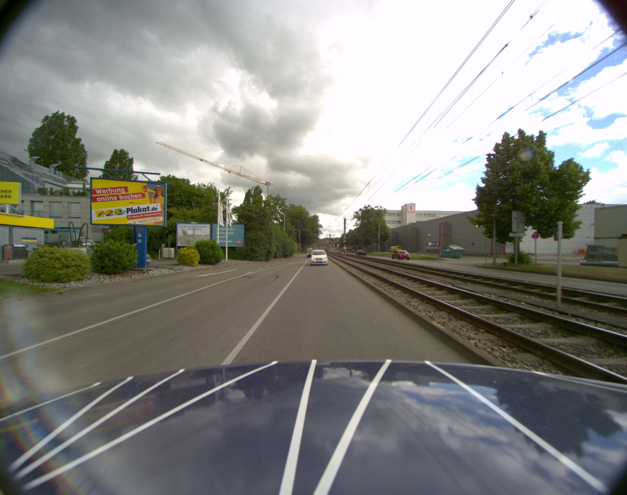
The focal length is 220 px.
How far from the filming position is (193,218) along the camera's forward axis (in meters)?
42.4

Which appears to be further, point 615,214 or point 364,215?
point 364,215

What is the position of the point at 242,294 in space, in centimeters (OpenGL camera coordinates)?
(-278, -172, -844)

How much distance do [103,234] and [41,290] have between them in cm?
2287

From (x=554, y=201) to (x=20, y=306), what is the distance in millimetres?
28688

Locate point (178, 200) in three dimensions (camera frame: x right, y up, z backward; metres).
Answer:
(-26.85, 9.86, -43.53)

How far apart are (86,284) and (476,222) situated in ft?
92.7

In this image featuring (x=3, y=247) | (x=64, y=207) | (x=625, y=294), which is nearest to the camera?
(x=625, y=294)

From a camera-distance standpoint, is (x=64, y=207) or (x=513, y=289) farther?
(x=64, y=207)

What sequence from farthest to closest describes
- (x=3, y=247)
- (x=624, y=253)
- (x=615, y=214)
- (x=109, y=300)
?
1. (x=615, y=214)
2. (x=624, y=253)
3. (x=3, y=247)
4. (x=109, y=300)

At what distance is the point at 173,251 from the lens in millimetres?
22188

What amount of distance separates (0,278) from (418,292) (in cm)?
1672

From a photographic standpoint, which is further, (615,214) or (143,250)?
(615,214)

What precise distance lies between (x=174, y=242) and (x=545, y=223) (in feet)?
120

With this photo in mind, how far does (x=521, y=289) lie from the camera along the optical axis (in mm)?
8621

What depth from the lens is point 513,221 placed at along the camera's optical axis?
17767mm

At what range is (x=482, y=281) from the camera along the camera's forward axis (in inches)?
423

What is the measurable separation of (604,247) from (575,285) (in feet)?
51.2

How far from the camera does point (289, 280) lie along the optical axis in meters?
12.1

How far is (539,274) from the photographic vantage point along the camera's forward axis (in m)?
15.3

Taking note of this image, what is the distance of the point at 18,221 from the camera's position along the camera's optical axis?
16.3 m

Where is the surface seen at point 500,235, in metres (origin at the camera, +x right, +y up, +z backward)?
(17.95, 1.45, -21.28)

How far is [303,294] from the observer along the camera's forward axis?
8180 mm
